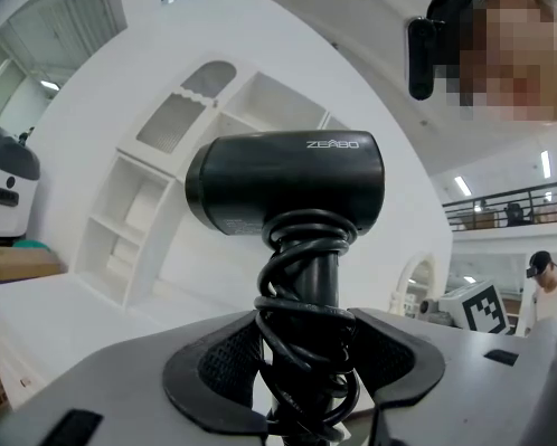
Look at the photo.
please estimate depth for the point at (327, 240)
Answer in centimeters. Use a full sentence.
The camera sees the point at (327, 240) at a depth of 9.3 centimeters.
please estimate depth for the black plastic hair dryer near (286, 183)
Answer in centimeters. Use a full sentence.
The camera sees the black plastic hair dryer near (286, 183) at a depth of 9.9 centimeters.
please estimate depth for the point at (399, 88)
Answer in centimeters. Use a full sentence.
The camera sees the point at (399, 88) at a depth of 276.2 centimeters.
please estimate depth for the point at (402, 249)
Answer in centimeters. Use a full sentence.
The camera sees the point at (402, 249) at a depth of 107.3 centimeters.
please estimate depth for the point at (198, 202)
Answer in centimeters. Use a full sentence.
The camera sees the point at (198, 202) at a depth of 11.5 centimeters.
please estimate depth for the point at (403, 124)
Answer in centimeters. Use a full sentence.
The camera sees the point at (403, 124) at a depth of 319.4 centimeters.
